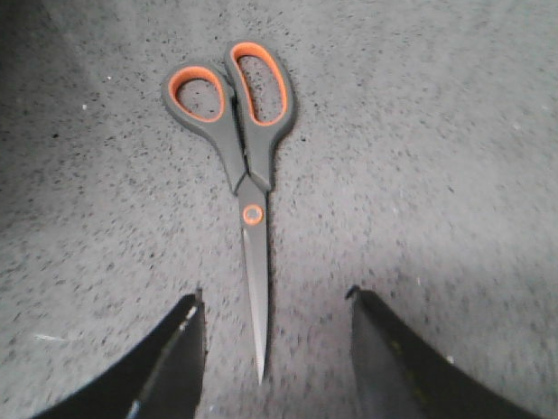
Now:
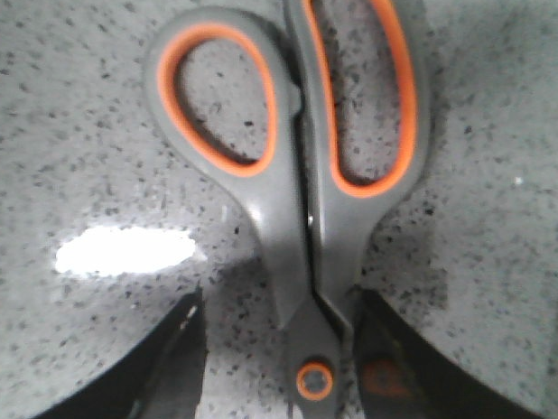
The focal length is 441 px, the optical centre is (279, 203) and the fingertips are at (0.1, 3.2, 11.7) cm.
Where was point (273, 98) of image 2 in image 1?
[221, 91]
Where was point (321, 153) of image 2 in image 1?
[245, 111]
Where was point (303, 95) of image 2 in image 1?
[235, 92]
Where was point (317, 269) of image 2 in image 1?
[248, 161]
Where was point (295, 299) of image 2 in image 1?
[238, 172]
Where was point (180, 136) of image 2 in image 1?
[179, 109]
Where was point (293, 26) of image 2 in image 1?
[229, 68]
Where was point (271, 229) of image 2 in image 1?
[224, 145]
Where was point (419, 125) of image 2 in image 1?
[288, 94]
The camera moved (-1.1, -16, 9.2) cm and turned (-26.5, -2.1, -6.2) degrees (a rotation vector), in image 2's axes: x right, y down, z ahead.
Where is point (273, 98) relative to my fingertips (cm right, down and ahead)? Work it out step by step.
In image 1: (221, 91)
Lens distortion: small
Corrected for the turn = (221, 91) rotated by (26.5, 2.1, 6.2) degrees = (253, -183)
Parallax in y = -183 - 98 = -281 px
Pixels from centre = -183 - 203 = -386 px
Depth = (focal length * move down - pixels from centre * move ahead) / parallax = (441 * (-16) - (-386) * 9.2) / (-281) = (-7056 - (-3551.2)) / (-281) = -3504.8 / (-281) = 12.5 cm
Right of the camera = (x - centre x) * depth / focal length = (273 - 279) * 12.5 / 441 = -0.2 cm
Down from the camera = (y - centre y) * depth / focal length = (98 - 203) * 12.5 / 441 = -3.0 cm
Offset = (right, down, depth) - fingertips = (-0.2, -3.0, 12.5) - (0.1, 3.2, 11.7) = (-0.3, -6.2, 0.8) cm
Would closing now pinch that exact spot? no
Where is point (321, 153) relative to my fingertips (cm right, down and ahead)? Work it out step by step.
In image 1: (245, 111)
Lens distortion: small
Corrected for the turn = (245, 111) rotated by (26.5, 2.1, 6.2) degrees = (281, -148)
Parallax in y = -148 - 153 = -301 px
Pixels from centre = -148 - 203 = -351 px
Depth = (focal length * move down - pixels from centre * move ahead) / parallax = (441 * (-16) - (-351) * 9.2) / (-301) = (-7056 - (-3229.2)) / (-301) = -3826.8 / (-301) = 12.7 cm
Right of the camera = (x - centre x) * depth / focal length = (321 - 279) * 12.7 / 441 = 1.2 cm
Down from the camera = (y - centre y) * depth / focal length = (153 - 203) * 12.7 / 441 = -1.4 cm
Offset = (right, down, depth) - fingertips = (1.2, -1.4, 12.7) - (0.1, 3.2, 11.7) = (1.1, -4.6, 1.0) cm
Would closing now pinch that exact spot? no
